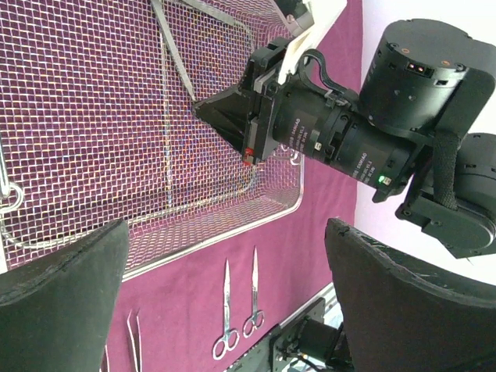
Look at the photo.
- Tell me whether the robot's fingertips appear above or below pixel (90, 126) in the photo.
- The robot's fingertips appear below pixel (90, 126) in the photo.
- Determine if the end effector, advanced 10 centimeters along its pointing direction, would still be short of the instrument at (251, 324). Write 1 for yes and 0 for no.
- 0
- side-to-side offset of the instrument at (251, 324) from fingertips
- The lateral move that lines the hand up with the instrument at (251, 324) is 3.5 centimeters right.
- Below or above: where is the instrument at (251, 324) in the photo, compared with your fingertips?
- The instrument at (251, 324) appears below the fingertips in the photo.
